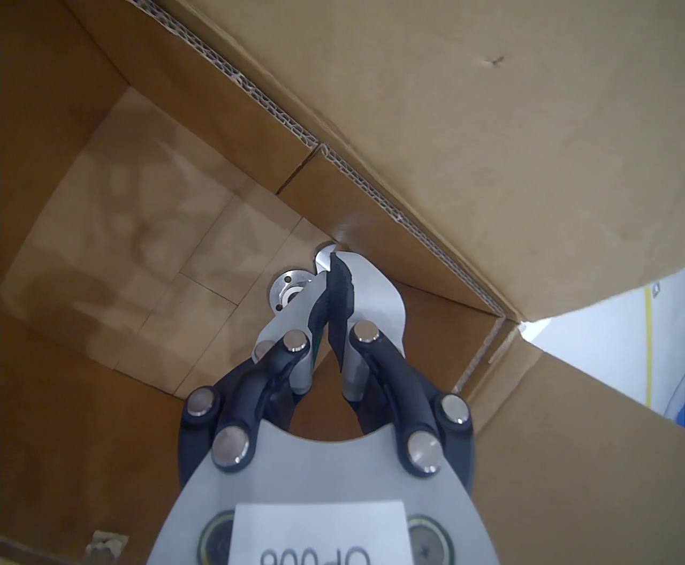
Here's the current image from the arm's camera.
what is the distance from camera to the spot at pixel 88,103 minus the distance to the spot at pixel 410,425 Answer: approx. 118 mm
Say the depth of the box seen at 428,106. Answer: approx. 84 mm
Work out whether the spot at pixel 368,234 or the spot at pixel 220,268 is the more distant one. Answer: the spot at pixel 220,268
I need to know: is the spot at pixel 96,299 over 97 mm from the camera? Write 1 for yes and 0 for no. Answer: 1
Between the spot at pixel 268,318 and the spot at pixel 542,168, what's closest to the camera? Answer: the spot at pixel 542,168
